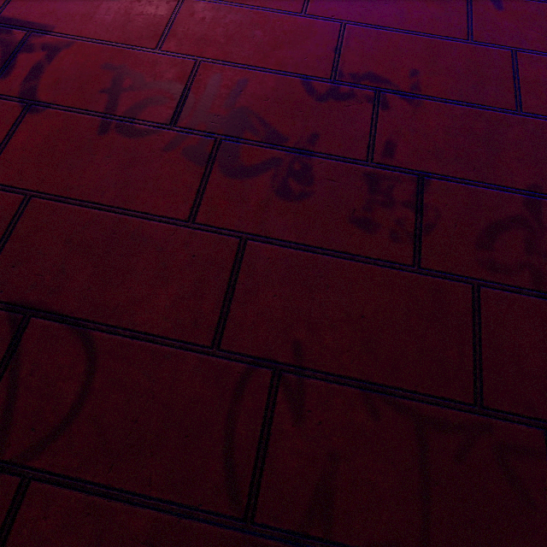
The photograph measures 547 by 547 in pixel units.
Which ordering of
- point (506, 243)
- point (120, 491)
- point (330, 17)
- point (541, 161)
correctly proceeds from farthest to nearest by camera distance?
point (330, 17), point (541, 161), point (506, 243), point (120, 491)

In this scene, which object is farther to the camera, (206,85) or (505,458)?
(206,85)

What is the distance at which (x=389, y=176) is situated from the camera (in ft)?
4.29

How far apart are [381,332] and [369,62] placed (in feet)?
4.91

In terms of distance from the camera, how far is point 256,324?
1082 millimetres

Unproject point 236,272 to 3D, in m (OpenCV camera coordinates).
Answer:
(-0.16, -0.01, 1.15)

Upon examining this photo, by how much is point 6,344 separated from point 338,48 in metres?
2.16

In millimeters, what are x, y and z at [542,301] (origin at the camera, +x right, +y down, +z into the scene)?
(1114, 115, 1134)

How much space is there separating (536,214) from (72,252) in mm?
2075

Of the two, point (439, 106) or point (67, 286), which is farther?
point (439, 106)

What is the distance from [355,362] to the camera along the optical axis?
3.43 ft

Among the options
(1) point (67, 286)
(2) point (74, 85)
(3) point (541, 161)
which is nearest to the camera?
(1) point (67, 286)

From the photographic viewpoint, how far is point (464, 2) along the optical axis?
1724 mm

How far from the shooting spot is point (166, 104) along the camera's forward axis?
4.66ft

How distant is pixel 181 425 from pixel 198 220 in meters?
0.81

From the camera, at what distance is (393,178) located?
1.31 m

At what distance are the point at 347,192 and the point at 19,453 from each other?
1603mm

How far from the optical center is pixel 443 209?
49.5 inches

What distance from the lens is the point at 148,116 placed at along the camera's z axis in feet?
4.57

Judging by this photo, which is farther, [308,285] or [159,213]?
[159,213]

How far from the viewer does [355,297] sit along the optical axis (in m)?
1.12

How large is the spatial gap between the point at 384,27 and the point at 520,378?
6.49ft

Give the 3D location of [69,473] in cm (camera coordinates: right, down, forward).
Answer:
(-68, 67, 92)
